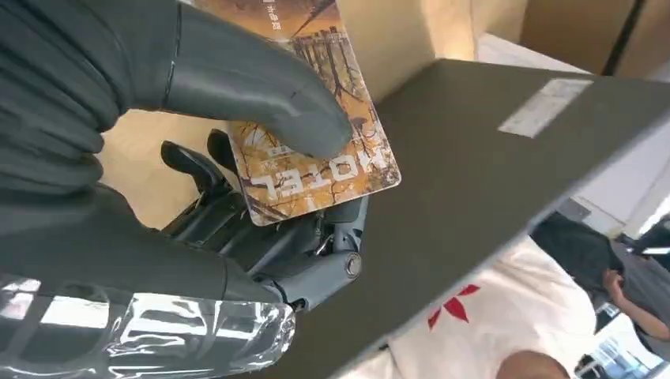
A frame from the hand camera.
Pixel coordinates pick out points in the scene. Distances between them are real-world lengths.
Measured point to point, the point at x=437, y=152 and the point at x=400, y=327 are 145 millimetres apart.
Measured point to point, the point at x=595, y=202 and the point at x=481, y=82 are 261 millimetres apart.
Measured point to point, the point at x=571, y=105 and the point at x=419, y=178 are 115 millimetres apart.
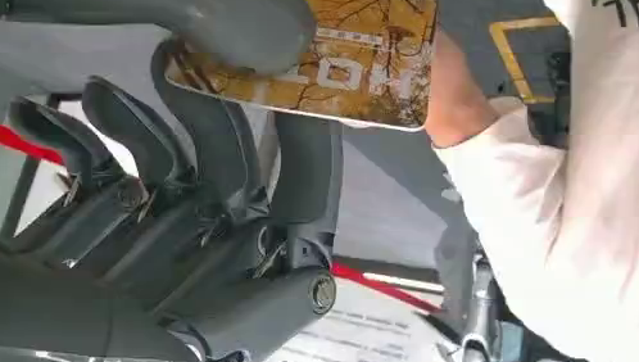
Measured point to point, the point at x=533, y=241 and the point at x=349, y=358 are 4827 millimetres apart.
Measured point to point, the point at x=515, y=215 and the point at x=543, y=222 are 31 millimetres apart.
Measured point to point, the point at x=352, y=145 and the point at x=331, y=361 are 2909 millimetres apart.
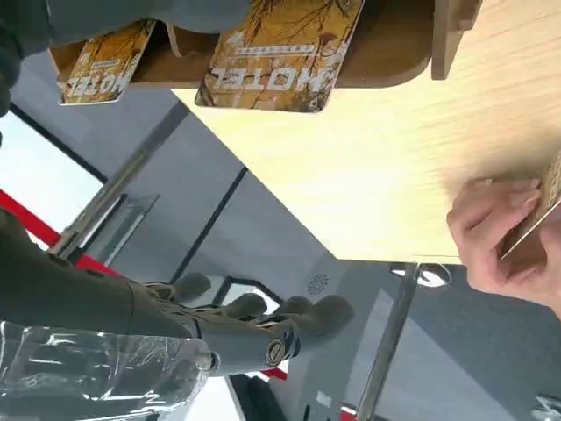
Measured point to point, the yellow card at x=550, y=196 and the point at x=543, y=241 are 38 millimetres apart.
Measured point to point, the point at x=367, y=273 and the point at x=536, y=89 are 1169 millimetres apart.
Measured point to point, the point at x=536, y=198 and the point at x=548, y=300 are 88 millimetres apart.
